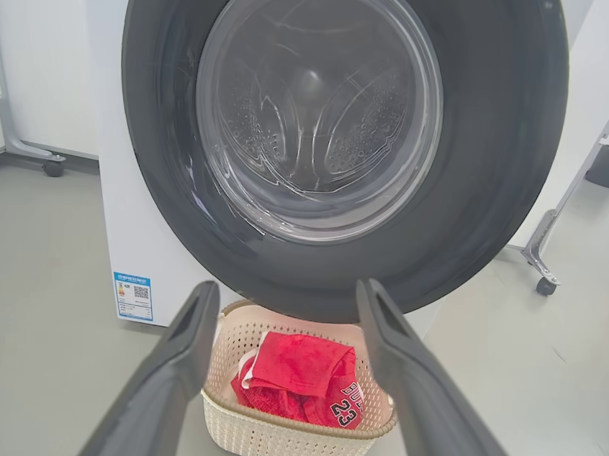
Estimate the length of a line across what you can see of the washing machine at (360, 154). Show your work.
Physical size ≈ 50.7 cm
Edges: (100, 154), (553, 154)
Size in pixels = 553 - 100 = 453 px
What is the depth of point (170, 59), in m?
0.409
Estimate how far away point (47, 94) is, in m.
1.008
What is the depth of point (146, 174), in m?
0.454
